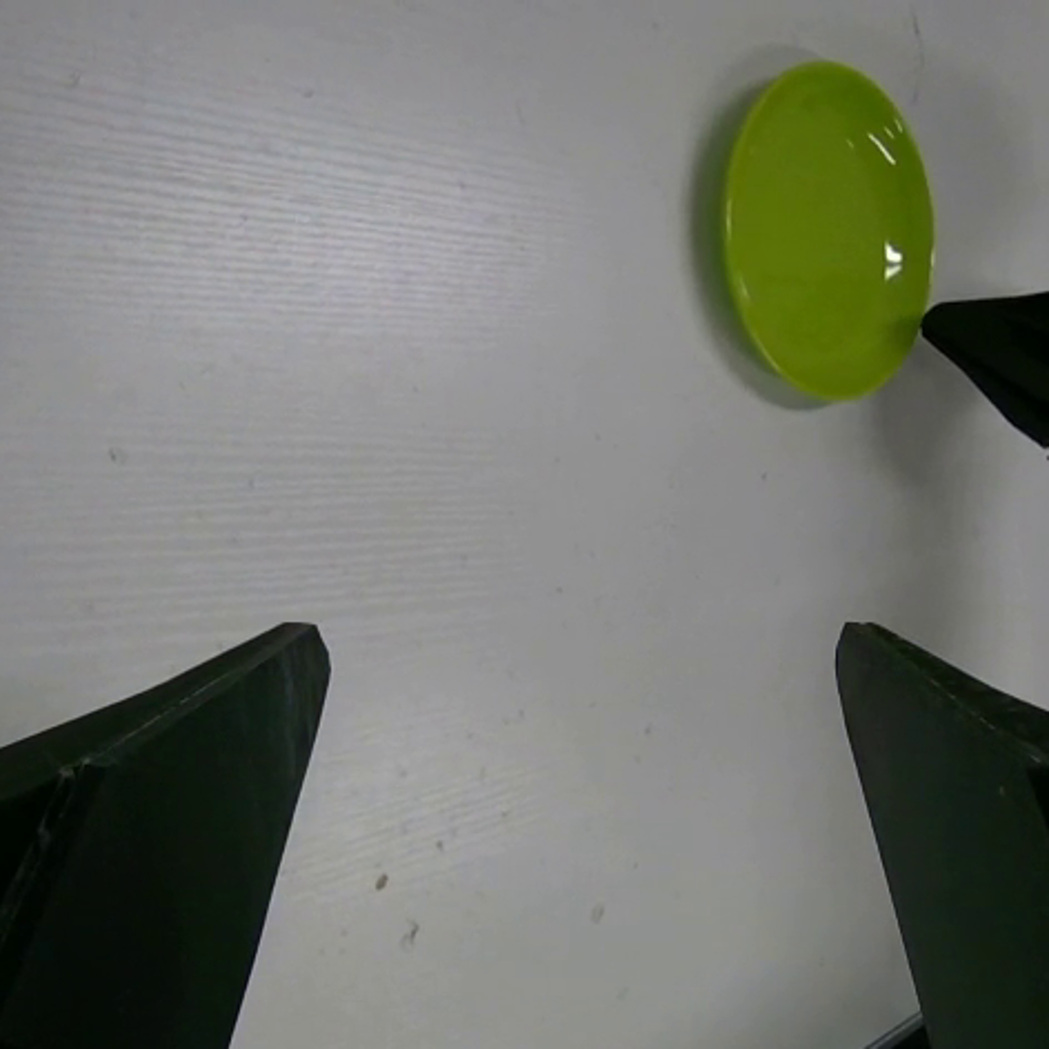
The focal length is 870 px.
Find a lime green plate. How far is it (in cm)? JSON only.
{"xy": [830, 221], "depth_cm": 41.1}
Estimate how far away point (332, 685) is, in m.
0.296
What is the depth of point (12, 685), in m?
0.239
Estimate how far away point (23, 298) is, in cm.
23.0
